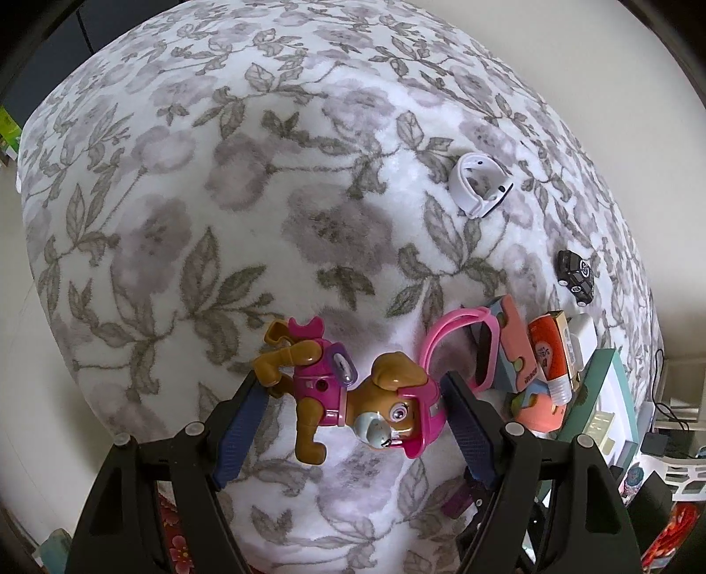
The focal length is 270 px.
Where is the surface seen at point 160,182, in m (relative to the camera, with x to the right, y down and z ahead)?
(-0.135, -0.086, 0.143)

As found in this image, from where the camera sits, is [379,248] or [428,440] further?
[379,248]

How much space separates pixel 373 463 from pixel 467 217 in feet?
0.625

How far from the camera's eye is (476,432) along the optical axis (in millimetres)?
76

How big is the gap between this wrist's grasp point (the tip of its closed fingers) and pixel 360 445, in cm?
5.8

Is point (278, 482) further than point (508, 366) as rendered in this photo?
No

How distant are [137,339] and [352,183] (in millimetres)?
176

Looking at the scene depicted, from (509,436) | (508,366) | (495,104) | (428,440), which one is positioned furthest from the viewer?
(495,104)

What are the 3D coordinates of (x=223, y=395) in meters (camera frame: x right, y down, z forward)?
(-0.075, 0.054, 0.140)

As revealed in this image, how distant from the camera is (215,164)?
0.503 ft

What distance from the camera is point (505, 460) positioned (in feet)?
0.199

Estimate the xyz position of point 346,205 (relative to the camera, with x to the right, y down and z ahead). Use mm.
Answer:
(-4, -64, 170)

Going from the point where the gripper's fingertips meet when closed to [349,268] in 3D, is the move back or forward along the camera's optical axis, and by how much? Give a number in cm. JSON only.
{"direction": "forward", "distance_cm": 3.4}

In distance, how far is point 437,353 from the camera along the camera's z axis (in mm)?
171

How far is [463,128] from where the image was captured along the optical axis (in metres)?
0.206

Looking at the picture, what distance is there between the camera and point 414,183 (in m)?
0.184

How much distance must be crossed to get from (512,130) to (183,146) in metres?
0.337

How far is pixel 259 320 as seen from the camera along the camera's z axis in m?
0.150

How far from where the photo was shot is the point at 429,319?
0.173m

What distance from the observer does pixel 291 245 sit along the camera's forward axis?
6.25 inches

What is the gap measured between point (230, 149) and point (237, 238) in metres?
0.072

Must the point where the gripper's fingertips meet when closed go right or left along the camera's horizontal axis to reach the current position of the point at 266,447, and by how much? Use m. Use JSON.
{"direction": "left", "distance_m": 0.051}

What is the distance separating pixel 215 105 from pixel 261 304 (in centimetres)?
17.4

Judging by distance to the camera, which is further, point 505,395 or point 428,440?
point 505,395

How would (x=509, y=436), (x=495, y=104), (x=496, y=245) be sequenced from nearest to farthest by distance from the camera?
(x=509, y=436) → (x=496, y=245) → (x=495, y=104)

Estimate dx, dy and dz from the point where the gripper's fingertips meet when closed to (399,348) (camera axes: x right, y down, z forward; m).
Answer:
(0.030, -0.007, 0.035)

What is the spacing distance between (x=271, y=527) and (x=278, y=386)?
123mm
